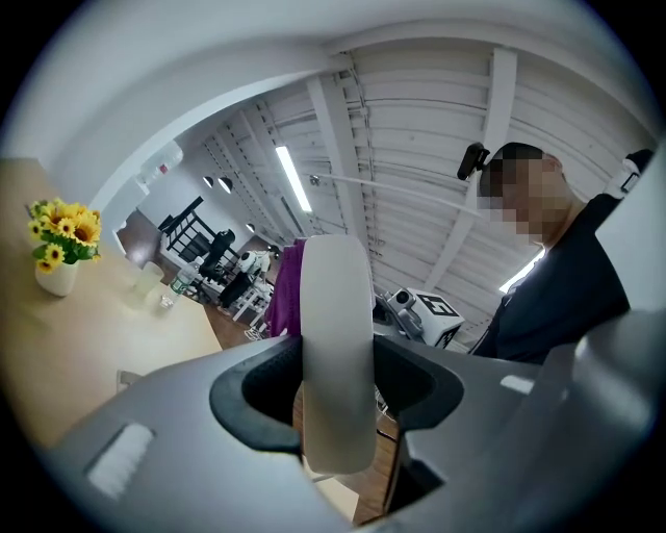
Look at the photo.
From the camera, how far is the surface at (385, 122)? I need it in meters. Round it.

1.3 meters

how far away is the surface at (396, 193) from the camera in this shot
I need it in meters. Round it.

2.0 meters

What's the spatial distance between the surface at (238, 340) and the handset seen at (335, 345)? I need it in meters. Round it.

2.8 meters

